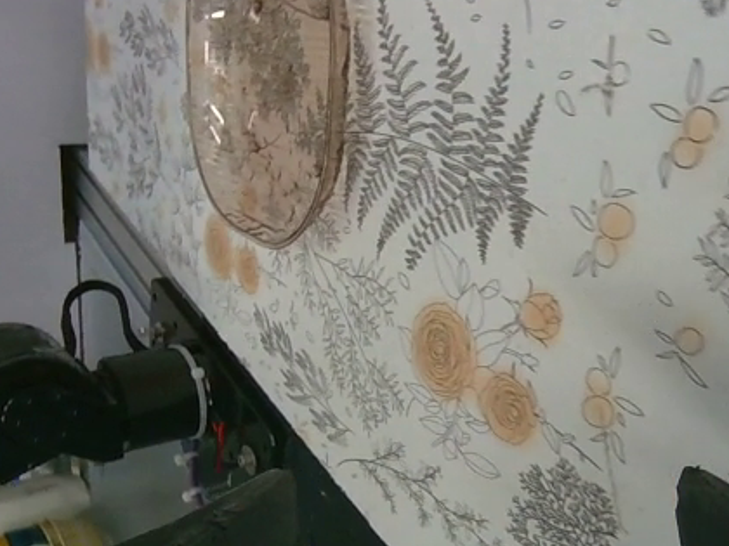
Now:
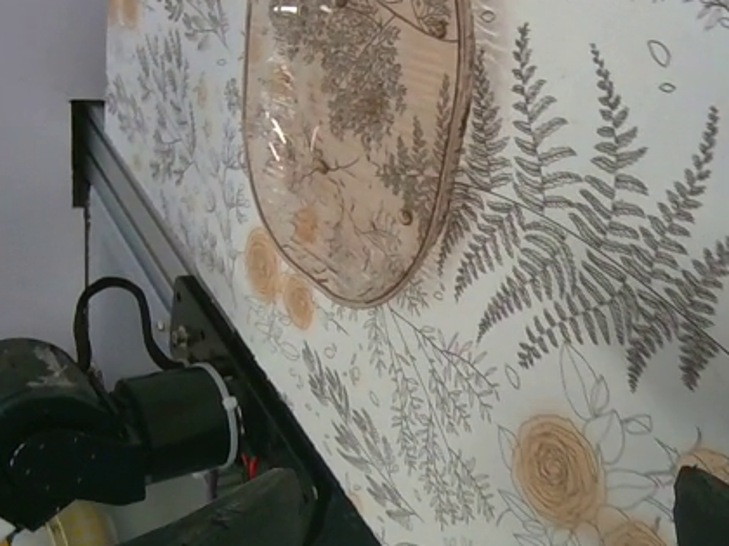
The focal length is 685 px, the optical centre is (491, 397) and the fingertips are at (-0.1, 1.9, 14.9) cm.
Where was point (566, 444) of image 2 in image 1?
[446, 324]
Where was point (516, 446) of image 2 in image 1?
[412, 339]
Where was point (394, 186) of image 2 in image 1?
[308, 147]
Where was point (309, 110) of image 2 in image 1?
[242, 102]
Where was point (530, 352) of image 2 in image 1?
[413, 255]
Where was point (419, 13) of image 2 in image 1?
[312, 3]
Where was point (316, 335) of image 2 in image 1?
[263, 295]
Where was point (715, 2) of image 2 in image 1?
out of view
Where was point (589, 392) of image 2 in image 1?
[456, 274]
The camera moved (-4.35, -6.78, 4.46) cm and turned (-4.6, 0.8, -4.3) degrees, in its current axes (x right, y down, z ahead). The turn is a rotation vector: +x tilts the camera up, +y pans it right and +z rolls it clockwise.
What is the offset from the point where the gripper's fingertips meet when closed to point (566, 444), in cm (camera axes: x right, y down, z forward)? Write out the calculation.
In image 1: (446, 324)
Lens distortion: small
Without the rotation = (446, 324) rotated by (4.6, -0.8, 4.3) degrees = (444, 264)
Parallax in y = 264 - 444 = -180 px
Pixels from centre = 264 - 397 = -133 px
Depth = (focal length · move down - pixels from centre · move ahead) / parallax = (685 · (-6.78) - (-133) · 4.46) / (-180) = (-4644.3 - (-593.18)) / (-180) = -4051.12 / (-180) = 22.5 cm
Right of the camera = (x - centre x) · depth / focal length = (566 - 491) · 22.5 / 685 = 2.5 cm
Down from the camera = (y - centre y) · depth / focal length = (444 - 397) · 22.5 / 685 = 1.5 cm
Offset = (right, down, depth) - fingertips = (2.5, 1.5, 22.5) - (-0.1, 1.9, 14.9) = (2.6, -0.4, 7.6) cm
Between the fingers? no
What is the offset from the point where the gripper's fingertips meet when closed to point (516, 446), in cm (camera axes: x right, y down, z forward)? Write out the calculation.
In image 1: (412, 339)
Lens distortion: small
Without the rotation = (412, 339) rotated by (4.6, -0.8, 4.3) degrees = (408, 277)
Parallax in y = 277 - 446 = -169 px
Pixels from centre = 277 - 397 = -120 px
Depth = (focal length · move down - pixels from centre · move ahead) / parallax = (685 · (-6.78) - (-120) · 4.46) / (-169) = (-4644.3 - (-535.2)) / (-169) = -4109.1 / (-169) = 24.3 cm
Right of the camera = (x - centre x) · depth / focal length = (516 - 491) · 24.3 / 685 = 0.9 cm
Down from the camera = (y - centre y) · depth / focal length = (446 - 397) · 24.3 / 685 = 1.7 cm
Offset = (right, down, depth) - fingertips = (0.9, 1.7, 24.3) - (-0.1, 1.9, 14.9) = (1.0, -0.2, 9.4) cm
Between the fingers? no
